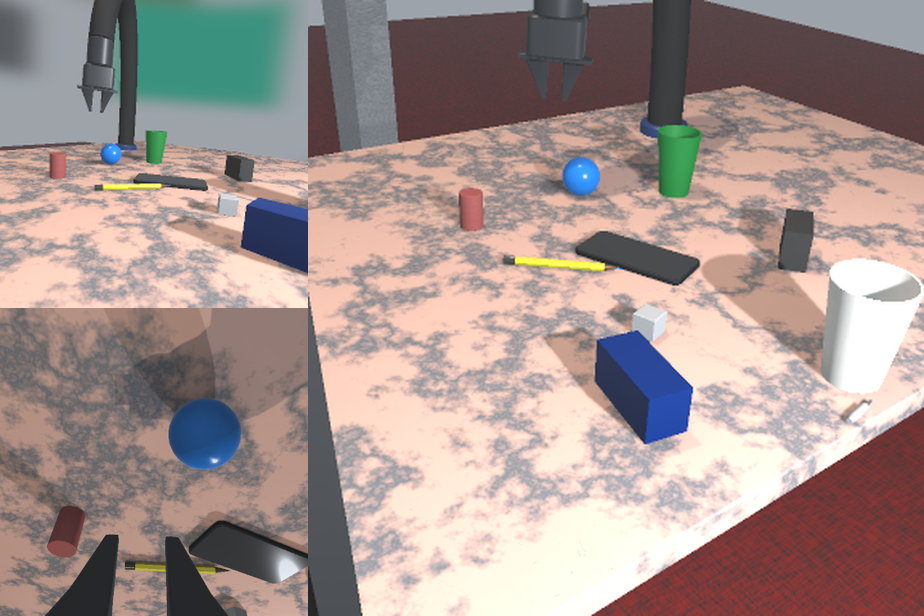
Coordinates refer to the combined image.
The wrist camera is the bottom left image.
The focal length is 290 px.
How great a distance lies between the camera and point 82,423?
0.261 m

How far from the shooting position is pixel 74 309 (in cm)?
20.1

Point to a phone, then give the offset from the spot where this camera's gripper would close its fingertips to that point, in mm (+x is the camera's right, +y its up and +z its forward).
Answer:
(249, 553), offset (126, -77, 227)

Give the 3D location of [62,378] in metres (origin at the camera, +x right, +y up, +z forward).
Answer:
(-0.076, 0.069, 0.234)

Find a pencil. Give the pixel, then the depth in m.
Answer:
[161,567], 0.397 m

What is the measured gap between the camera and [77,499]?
1.067 feet

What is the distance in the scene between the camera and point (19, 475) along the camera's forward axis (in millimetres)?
304

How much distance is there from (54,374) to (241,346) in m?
0.148

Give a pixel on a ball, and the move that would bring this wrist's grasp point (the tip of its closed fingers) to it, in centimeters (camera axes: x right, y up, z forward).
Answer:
(205,434), offset (4.2, 5.8, 6.2)

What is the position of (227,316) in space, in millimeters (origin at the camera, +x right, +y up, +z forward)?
(51, 102, 203)

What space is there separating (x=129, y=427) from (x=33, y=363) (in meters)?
0.095

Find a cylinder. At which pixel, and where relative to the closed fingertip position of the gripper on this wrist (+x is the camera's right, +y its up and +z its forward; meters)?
[67, 532], offset (-0.087, -0.038, 0.162)

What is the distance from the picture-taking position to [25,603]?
19.71 inches

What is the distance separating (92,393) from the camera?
24.1cm

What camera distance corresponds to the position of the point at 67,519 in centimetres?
31.6

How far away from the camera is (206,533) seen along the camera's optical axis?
34.9 centimetres
